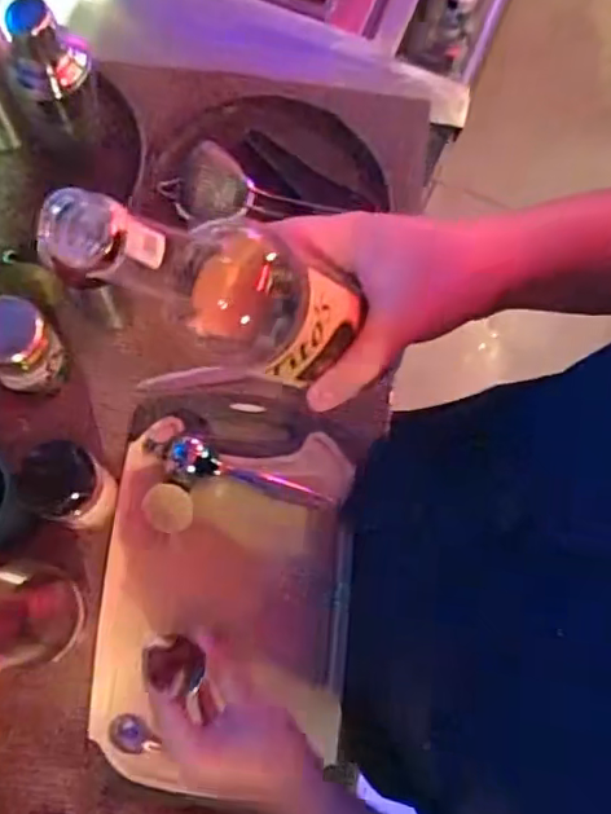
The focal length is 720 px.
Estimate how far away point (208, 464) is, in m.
0.709
